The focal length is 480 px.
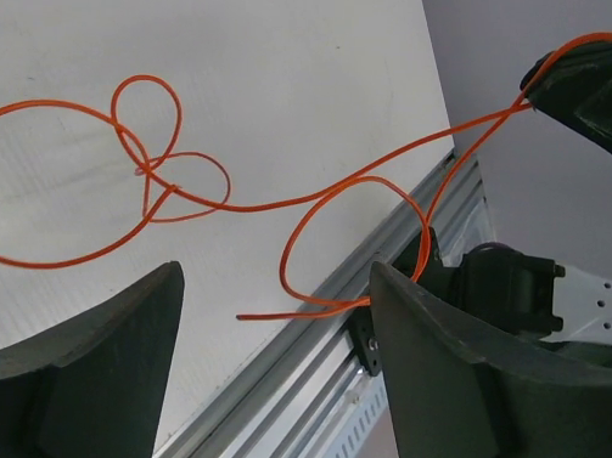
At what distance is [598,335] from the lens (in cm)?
40.6

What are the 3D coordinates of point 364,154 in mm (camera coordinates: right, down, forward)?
(55, -75, 488)

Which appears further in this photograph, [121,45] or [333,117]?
[333,117]

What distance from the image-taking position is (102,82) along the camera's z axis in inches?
10.54

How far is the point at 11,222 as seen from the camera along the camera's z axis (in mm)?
228

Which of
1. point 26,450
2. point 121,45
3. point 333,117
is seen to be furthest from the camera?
point 333,117

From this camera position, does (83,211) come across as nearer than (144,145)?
Yes

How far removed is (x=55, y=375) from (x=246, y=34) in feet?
1.116

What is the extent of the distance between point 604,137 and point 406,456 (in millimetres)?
107

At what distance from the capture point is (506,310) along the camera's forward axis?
0.425 meters

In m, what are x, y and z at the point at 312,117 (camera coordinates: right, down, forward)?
(0.002, -0.098, 0.422)

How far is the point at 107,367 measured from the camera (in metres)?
0.087

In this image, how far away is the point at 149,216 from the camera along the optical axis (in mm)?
290

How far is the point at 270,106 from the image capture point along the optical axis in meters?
0.380

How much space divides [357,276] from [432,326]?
377 mm

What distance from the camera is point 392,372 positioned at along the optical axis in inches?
4.95

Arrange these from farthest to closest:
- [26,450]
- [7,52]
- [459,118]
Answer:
[459,118]
[7,52]
[26,450]

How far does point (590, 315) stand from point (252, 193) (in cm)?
29.9

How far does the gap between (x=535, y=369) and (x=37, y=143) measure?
25.0 centimetres

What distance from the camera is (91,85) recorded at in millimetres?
262

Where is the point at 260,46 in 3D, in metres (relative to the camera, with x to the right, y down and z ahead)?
(-0.038, -0.144, 0.373)

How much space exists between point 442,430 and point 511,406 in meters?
0.030

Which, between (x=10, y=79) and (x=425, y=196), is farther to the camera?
(x=425, y=196)
